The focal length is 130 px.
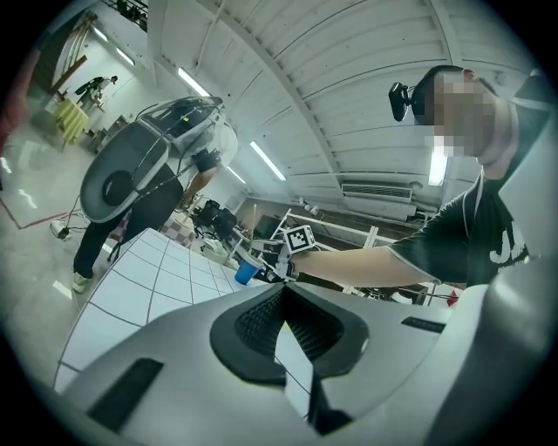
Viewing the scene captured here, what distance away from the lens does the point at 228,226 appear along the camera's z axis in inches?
169.51

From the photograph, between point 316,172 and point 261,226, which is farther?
point 261,226

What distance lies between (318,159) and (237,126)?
2.24 metres

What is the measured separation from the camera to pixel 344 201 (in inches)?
112.87

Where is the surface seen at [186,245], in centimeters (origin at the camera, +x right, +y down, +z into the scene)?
(-84.7, 21.9, 102.7)

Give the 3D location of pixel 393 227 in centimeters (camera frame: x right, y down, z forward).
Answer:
(225.5, 13.7, 215.2)

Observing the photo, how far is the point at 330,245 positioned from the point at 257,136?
3.12 meters

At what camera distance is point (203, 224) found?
352.2 centimetres

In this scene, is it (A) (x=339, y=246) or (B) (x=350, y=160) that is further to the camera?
(A) (x=339, y=246)

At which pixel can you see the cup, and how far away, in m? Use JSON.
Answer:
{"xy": [246, 273], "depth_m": 0.408}

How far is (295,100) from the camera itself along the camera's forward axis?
146.1cm

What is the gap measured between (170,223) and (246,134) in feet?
10.21

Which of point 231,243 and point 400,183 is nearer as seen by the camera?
point 400,183

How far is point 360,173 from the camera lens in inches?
80.09

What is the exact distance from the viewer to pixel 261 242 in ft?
1.28

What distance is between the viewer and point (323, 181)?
302.6 centimetres

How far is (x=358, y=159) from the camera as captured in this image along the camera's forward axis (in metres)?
1.97

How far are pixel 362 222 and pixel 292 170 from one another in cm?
218.5
